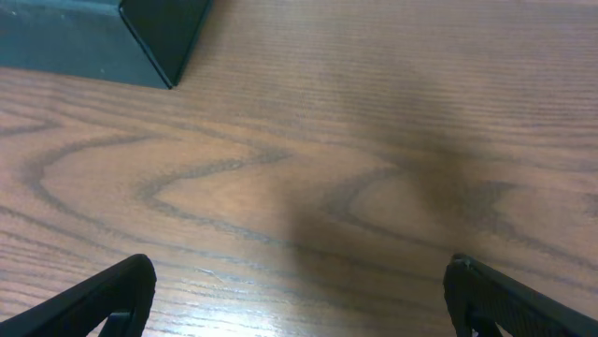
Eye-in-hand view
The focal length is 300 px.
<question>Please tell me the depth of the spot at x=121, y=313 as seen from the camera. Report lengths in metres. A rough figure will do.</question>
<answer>0.08</answer>
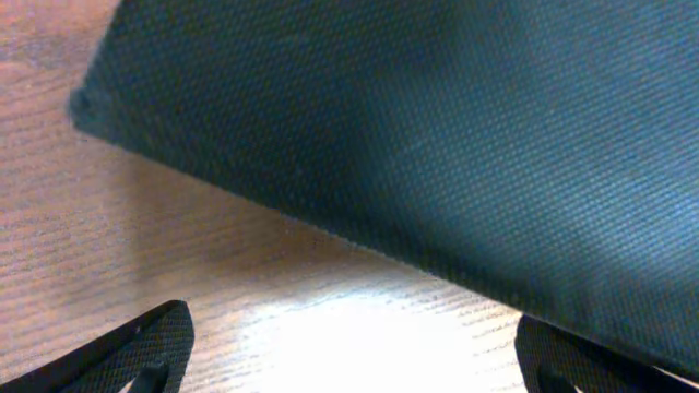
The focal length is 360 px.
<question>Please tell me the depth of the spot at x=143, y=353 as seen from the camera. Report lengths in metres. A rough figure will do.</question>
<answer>0.08</answer>
